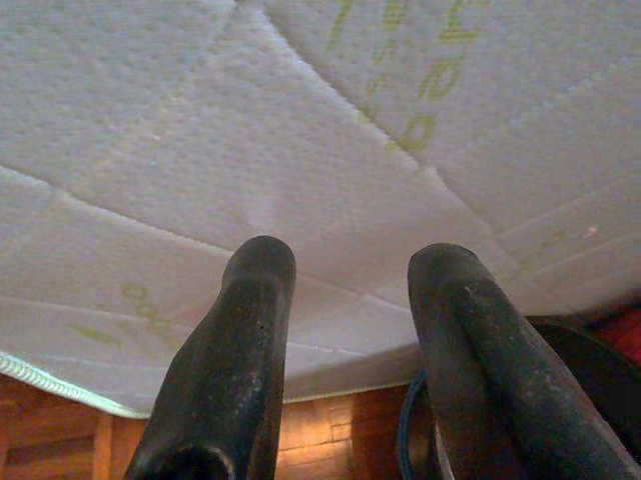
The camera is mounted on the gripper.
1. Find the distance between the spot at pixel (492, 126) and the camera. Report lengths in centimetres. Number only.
16.3
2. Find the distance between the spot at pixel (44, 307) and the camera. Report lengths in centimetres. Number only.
24.0
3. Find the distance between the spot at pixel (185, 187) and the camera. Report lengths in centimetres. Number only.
16.3
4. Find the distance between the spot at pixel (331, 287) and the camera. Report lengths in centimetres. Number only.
27.9
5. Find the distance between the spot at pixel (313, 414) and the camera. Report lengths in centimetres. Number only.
66.1
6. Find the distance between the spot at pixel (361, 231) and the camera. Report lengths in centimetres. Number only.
21.8
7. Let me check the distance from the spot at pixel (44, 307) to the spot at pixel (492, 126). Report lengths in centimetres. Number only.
26.0
